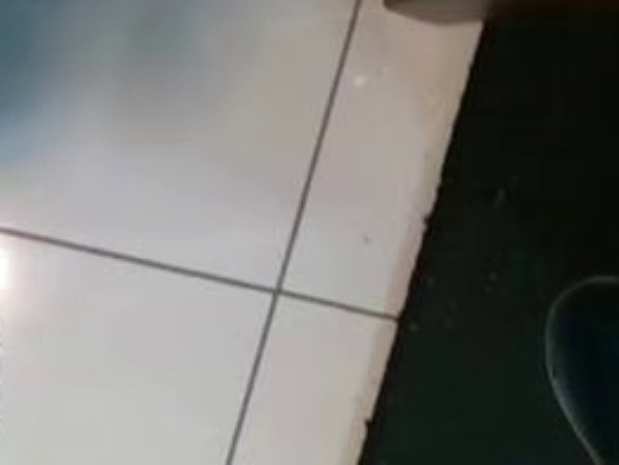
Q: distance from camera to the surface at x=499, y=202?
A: About 0.668 metres.
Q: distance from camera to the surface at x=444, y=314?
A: About 0.672 metres.
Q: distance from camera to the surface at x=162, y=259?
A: About 0.598 metres.
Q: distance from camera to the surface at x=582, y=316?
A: About 0.101 metres.
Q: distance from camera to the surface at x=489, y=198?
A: About 0.665 metres.
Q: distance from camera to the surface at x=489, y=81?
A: About 0.652 metres.
